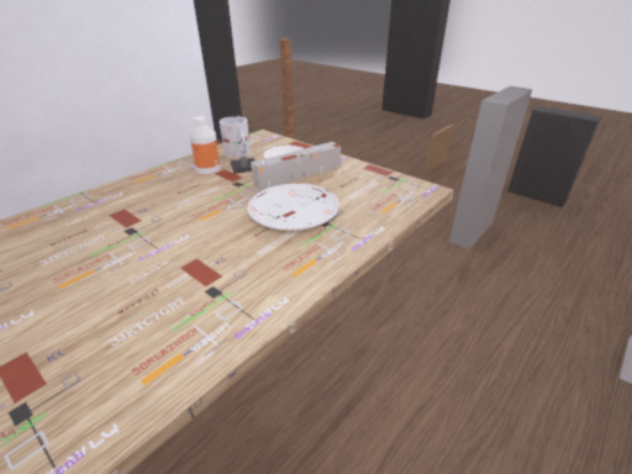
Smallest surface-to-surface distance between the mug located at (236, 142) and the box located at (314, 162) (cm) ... 15
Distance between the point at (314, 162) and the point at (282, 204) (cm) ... 18
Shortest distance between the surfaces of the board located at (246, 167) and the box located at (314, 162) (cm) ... 7
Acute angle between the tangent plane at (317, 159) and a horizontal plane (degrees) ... 89
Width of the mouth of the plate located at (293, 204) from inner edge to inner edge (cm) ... 19
